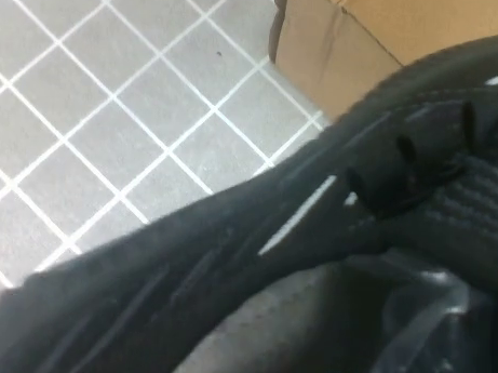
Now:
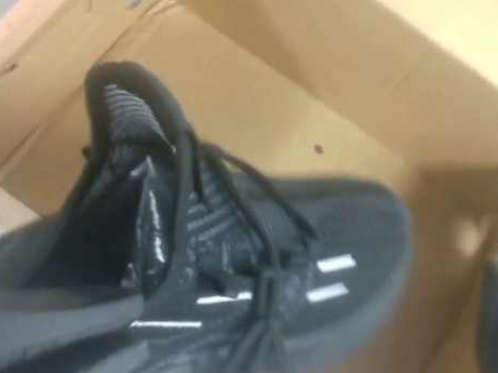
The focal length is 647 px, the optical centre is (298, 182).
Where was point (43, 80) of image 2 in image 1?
out of view
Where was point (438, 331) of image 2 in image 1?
out of view
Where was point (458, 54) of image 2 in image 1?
out of view
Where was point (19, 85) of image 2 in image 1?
out of view
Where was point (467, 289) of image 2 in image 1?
out of view
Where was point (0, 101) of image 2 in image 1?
out of view
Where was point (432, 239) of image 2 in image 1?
out of view
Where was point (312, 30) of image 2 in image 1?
out of view
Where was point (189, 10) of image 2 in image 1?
out of view
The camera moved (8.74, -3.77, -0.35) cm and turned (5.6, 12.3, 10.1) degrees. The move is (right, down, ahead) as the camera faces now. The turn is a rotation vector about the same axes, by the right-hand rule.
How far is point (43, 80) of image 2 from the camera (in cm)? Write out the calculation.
In image 1: out of view, so can't triangulate
Depth ≈ 37.4 cm
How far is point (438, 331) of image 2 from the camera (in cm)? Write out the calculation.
In image 1: out of view, so can't triangulate
Depth ≈ 44.9 cm
